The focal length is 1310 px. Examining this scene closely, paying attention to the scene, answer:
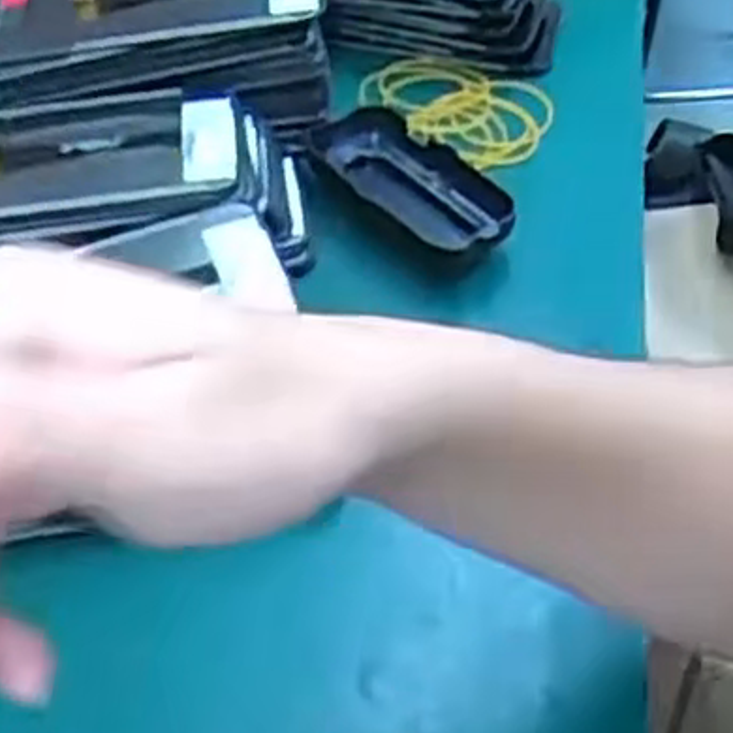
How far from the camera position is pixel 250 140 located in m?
0.588

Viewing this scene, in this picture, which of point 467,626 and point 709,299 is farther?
point 709,299

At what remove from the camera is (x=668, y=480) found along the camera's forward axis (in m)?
0.346

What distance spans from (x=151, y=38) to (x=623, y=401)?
13.38 inches

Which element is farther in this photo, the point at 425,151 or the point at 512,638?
the point at 425,151

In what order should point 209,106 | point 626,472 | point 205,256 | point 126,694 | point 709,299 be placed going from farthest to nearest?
point 709,299, point 209,106, point 205,256, point 126,694, point 626,472

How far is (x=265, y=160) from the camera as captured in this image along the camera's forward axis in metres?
0.586

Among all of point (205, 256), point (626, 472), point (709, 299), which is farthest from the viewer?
point (709, 299)

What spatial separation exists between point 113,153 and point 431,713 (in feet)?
0.914

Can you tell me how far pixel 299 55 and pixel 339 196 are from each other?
77mm

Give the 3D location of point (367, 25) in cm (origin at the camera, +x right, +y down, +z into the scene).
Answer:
(0.0, -18.7, 70.3)

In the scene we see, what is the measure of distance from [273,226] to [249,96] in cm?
8.0

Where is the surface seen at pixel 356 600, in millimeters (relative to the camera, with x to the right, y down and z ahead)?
(-3, 80, 466)

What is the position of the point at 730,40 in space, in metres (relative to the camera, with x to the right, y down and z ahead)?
(0.616, -0.551, 2.154)

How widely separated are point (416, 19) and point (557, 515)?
0.421 metres

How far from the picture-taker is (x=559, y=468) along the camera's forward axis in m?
0.326

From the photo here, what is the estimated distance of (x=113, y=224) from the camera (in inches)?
21.90

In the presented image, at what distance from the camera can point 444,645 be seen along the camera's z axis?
1.536 feet

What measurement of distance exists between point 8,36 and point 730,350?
1.271 ft

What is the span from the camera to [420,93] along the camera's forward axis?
694 millimetres

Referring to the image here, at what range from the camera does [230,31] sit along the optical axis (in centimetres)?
60.0

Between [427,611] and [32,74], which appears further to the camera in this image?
[32,74]

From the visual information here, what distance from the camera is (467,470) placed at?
0.319 meters
